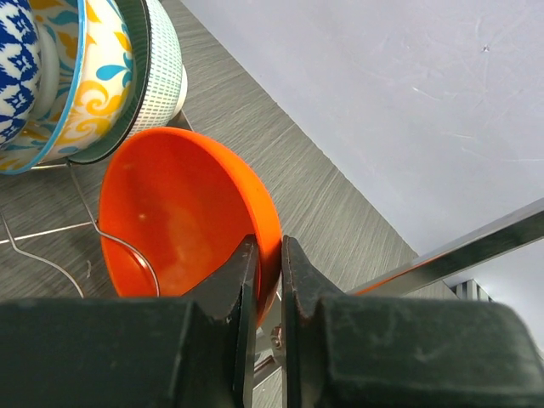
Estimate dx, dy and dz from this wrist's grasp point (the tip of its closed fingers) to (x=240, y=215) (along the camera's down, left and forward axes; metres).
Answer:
(-0.012, 0.013, 0.013)

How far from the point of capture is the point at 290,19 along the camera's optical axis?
0.459m

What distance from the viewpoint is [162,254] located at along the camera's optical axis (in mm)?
195

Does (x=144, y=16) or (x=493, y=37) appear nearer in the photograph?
(x=144, y=16)

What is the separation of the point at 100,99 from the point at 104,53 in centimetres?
2.0

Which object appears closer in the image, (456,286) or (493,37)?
(493,37)

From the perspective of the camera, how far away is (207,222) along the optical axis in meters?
0.181

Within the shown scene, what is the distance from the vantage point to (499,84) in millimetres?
395

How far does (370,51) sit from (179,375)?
0.479m

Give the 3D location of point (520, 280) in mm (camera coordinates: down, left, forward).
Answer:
(115, -384, 510)

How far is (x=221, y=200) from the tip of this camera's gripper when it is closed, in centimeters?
3.5

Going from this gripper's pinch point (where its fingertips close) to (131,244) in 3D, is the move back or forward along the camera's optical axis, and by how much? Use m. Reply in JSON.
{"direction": "forward", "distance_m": 0.042}

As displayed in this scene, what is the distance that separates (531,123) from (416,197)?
6.67 inches

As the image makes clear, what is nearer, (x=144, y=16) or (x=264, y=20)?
(x=144, y=16)

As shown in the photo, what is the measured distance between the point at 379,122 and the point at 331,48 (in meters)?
0.123

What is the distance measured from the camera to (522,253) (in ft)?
1.605

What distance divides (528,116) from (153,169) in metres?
0.444

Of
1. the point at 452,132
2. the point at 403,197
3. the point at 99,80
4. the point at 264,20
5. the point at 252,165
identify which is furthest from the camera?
the point at 403,197

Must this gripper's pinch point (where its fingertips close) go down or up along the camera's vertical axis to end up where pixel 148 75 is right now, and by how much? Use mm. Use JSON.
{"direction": "up", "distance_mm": 82}

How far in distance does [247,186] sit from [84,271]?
0.147 metres

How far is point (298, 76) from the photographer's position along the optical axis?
19.52 inches

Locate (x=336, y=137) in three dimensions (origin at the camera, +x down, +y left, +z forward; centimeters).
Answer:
(-10.6, -9.9, 51.8)

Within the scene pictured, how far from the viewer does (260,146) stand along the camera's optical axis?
39.0cm

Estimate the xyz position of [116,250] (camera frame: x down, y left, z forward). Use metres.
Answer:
(0.026, 0.088, 0.189)

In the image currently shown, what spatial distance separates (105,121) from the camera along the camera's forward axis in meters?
0.169

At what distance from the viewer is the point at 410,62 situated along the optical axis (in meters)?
0.423

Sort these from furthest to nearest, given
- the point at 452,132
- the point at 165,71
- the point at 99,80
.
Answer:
the point at 452,132, the point at 165,71, the point at 99,80
